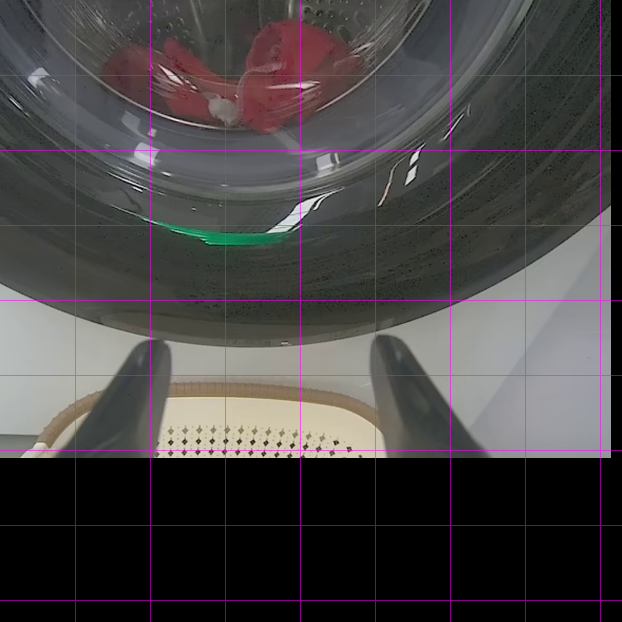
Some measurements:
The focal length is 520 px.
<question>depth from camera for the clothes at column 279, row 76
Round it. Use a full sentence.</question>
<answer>The clothes at column 279, row 76 sit 15 inches from the camera.</answer>
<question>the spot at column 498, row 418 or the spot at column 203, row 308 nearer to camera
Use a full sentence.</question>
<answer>Between the spot at column 203, row 308 and the spot at column 498, row 418, the nearer to the camera turns out to be the spot at column 203, row 308.</answer>
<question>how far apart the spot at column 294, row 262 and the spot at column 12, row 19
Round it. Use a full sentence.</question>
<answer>The actual distance between the spot at column 294, row 262 and the spot at column 12, row 19 is close to 8 inches.</answer>
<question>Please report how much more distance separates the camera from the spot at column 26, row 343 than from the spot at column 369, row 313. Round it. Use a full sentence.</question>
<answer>Seen from the camera, the spot at column 26, row 343 lies further off than the spot at column 369, row 313 by about 2 inches.</answer>
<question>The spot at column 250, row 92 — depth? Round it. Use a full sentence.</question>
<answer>The scene depth at the spot at column 250, row 92 is 15 inches.</answer>
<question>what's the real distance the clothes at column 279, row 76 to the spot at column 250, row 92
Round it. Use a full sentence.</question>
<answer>The clothes at column 279, row 76 and the spot at column 250, row 92 are 1 inch apart.</answer>
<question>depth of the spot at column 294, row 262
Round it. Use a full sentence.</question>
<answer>The camera is separated from the spot at column 294, row 262 by 13 inches.</answer>
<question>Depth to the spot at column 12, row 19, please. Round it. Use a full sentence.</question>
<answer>The spot at column 12, row 19 has a depth from the camera of 11 inches.</answer>
